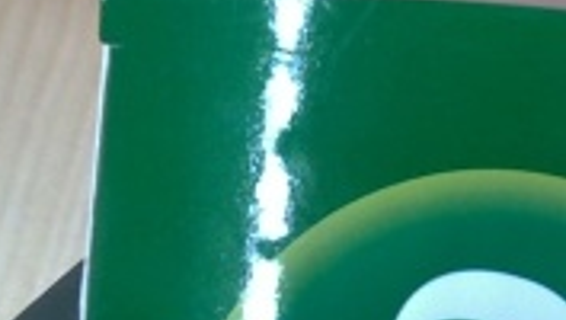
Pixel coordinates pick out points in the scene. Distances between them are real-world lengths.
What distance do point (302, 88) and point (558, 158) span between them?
0.088 ft

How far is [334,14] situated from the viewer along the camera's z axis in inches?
2.85

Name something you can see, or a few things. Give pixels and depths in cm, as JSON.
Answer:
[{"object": "carton", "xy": [490, 312], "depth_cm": 6.6}]

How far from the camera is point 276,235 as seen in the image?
7.0 cm

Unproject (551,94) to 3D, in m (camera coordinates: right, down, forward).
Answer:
(0.027, -0.007, 0.068)

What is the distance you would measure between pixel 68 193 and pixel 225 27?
0.156 meters

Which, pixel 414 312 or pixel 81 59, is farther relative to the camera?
pixel 81 59

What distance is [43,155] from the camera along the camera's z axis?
22.2cm

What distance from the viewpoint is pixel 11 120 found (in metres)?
0.226

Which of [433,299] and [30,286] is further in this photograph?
[30,286]

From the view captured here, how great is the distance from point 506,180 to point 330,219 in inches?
0.71

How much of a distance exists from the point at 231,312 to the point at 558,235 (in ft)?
0.110

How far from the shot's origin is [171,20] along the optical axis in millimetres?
75

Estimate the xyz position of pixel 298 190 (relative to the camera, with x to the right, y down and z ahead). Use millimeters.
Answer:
(2, 3, 71)

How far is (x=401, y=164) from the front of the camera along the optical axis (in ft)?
0.228

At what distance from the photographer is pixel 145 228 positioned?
0.073 m

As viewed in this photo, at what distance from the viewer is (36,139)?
0.732ft
